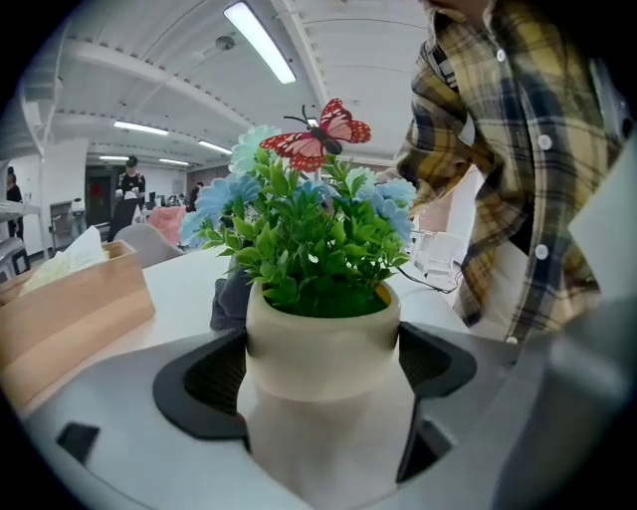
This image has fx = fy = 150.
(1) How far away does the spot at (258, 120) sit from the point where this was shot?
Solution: 265.4 centimetres
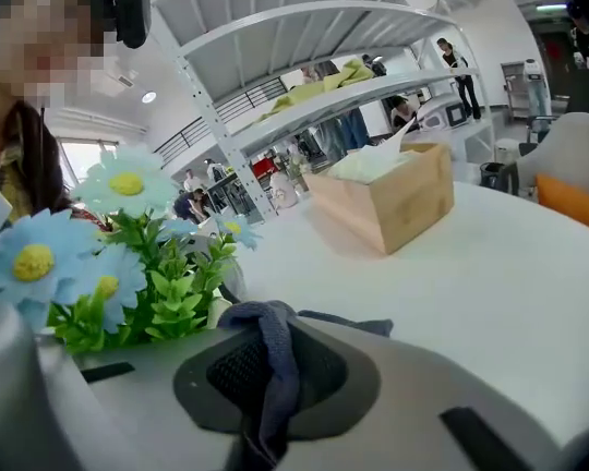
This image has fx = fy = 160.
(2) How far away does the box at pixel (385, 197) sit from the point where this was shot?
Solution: 13.6 centimetres
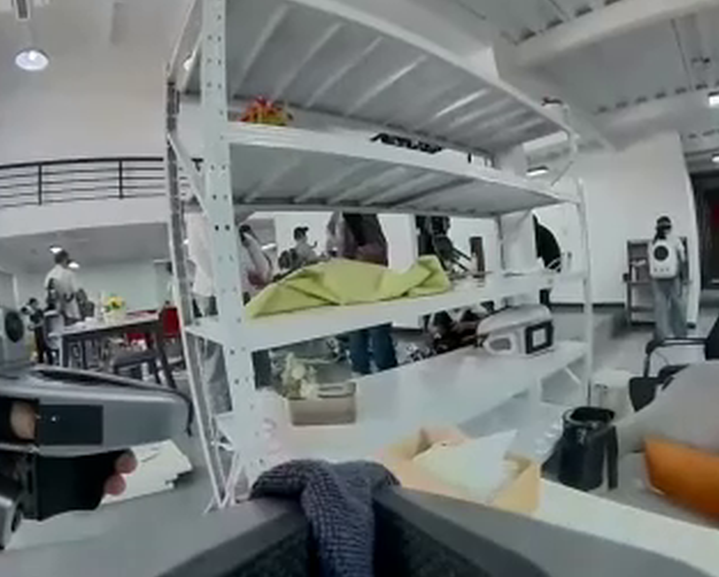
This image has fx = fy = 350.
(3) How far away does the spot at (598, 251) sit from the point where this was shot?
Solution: 485.7 centimetres
